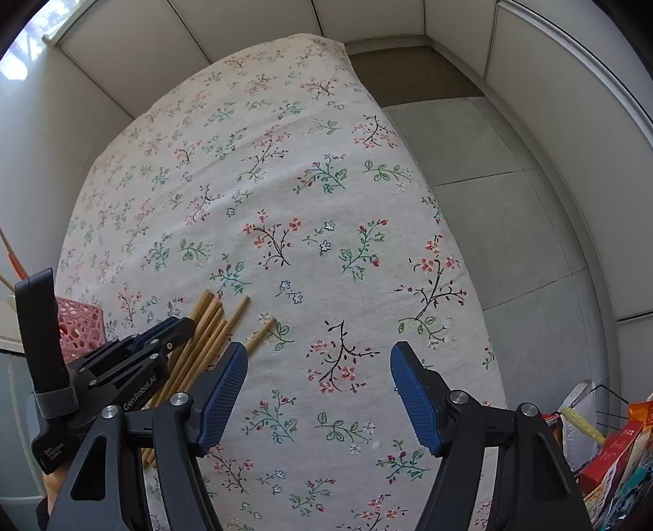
(1) Which is the far one, pixel x=349, y=293 or pixel x=297, y=189?
Solution: Pixel x=297, y=189.
(2) Is it the case that pixel x=364, y=116 is closer to the camera than pixel x=537, y=303? Answer yes or no.
Solution: Yes.
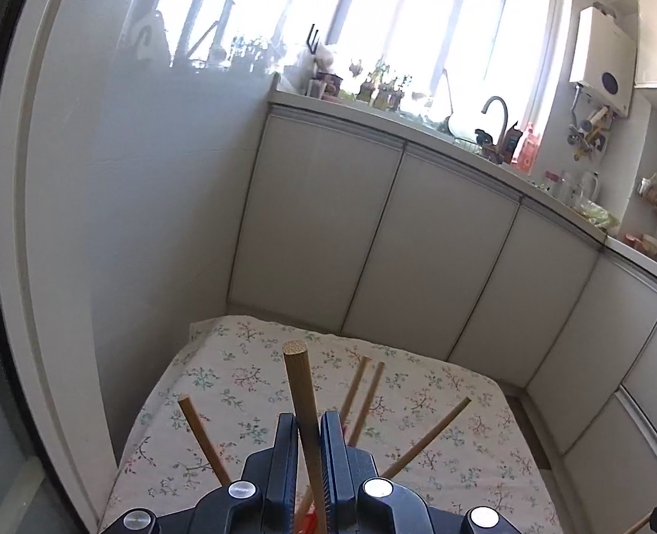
(3) Which is the far one, pixel x=349, y=89 or pixel x=392, y=512?
Solution: Pixel x=349, y=89.
(4) Is it the case that pixel x=545, y=136 is closer to the camera than pixel x=116, y=105? Answer yes or no.
Solution: No.
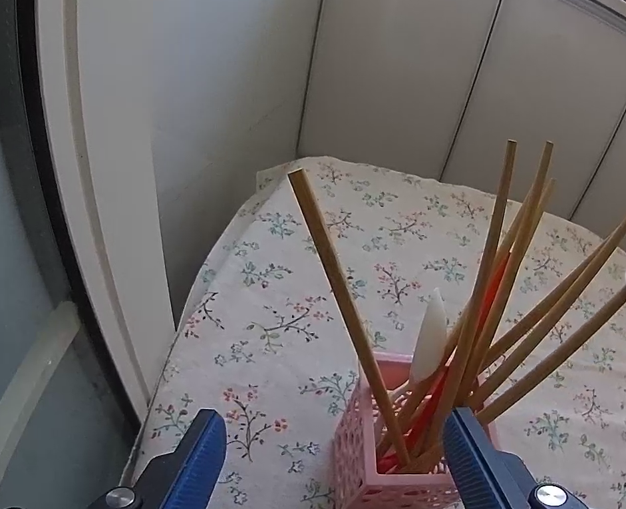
(5) Which is the far one, pixel x=388, y=42 or pixel x=306, y=307?
Solution: Pixel x=388, y=42.
(6) Is it the case that pixel x=455, y=18 is closer to the camera than pixel x=370, y=434? Answer yes or no.
Solution: No.
